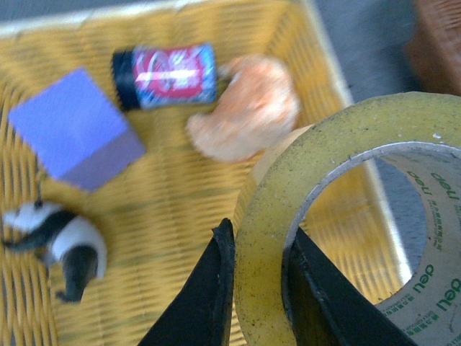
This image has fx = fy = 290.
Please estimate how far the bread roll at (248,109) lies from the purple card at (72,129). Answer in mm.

About 119 mm.

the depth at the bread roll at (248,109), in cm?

About 20.8 cm.

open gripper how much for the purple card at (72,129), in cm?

About 5.7 cm.

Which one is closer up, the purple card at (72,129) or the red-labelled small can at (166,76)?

The purple card.

